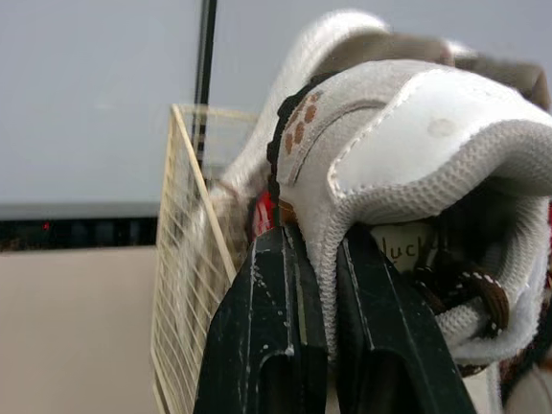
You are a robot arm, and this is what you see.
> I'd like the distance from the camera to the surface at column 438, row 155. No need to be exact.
6 centimetres.
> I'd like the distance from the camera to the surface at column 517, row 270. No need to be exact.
7 centimetres.
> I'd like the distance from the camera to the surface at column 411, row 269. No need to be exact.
8 centimetres.
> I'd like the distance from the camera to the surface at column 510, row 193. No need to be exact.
7 centimetres.
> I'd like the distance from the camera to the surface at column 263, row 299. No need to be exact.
6 centimetres.
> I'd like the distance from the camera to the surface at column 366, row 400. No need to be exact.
6 centimetres.
